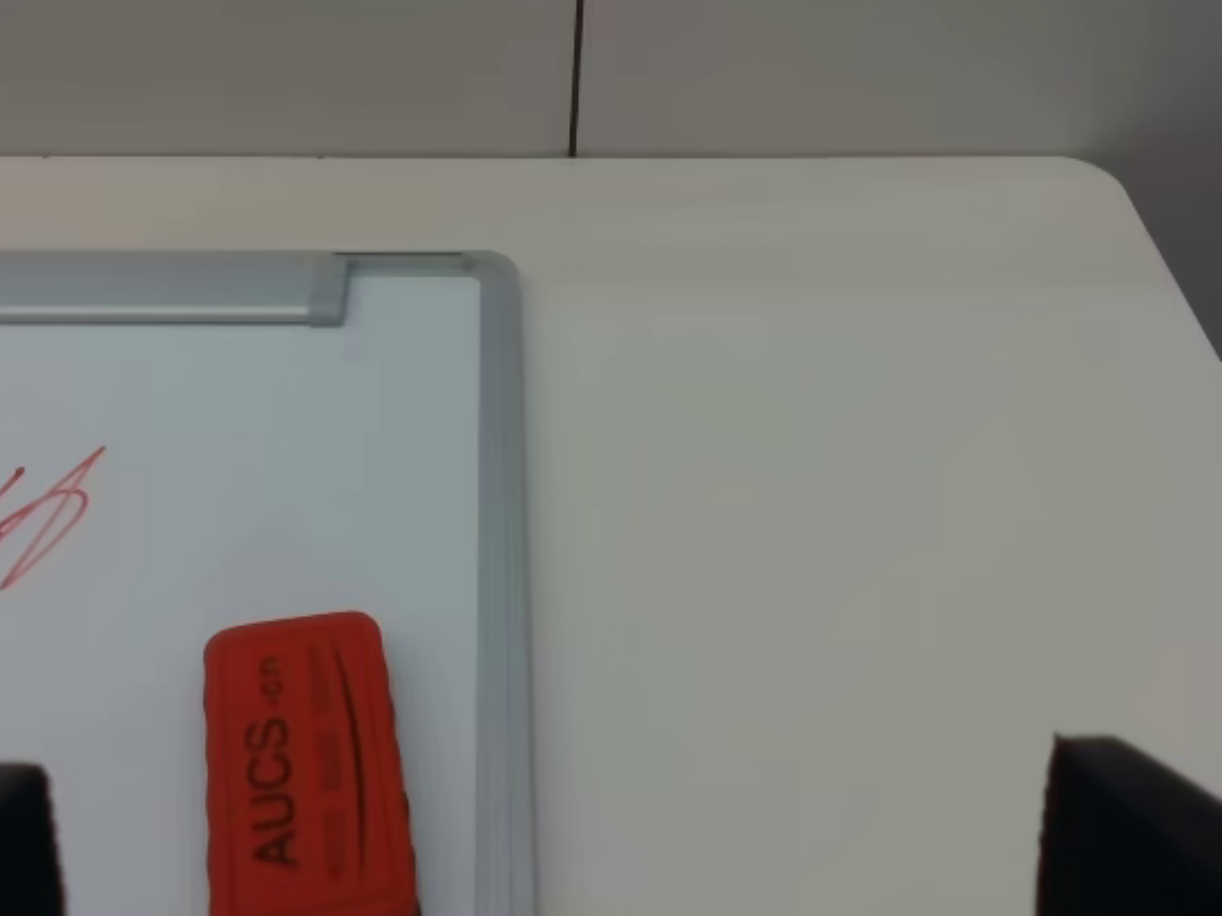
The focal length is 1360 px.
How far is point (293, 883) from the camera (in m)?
0.36
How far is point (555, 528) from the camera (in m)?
0.49
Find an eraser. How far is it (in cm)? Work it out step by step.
Location: (309, 792)
Opposite edges: (207, 804), (402, 780)
Size in pixels = √((402 − 207)² + (804 − 780)²) = 196 px
Actual size ≈ 5.4 cm
Distance from the camera = focal length × actual size / size in pixels = 1360 × 5.4 / 196 = 37.5 cm
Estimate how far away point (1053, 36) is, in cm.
60.3
